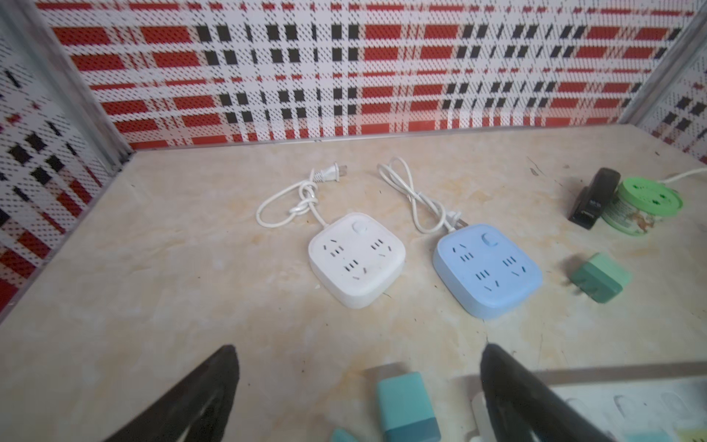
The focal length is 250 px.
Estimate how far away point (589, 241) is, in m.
0.355
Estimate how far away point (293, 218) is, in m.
0.366
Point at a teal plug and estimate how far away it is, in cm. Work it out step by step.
Position in the image: (602, 278)
Opposite edges: (587, 294), (615, 261)
Span in the image = √((615 − 587)² + (294 − 261)²) = 43 px
Actual span ≈ 5.2 cm
Depth = focal length × actual span ÷ span in the image = 250 × 5.2 ÷ 43 = 30.2 cm
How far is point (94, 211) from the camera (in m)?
0.364
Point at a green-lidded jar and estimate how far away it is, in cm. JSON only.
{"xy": [644, 201], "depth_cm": 33.8}
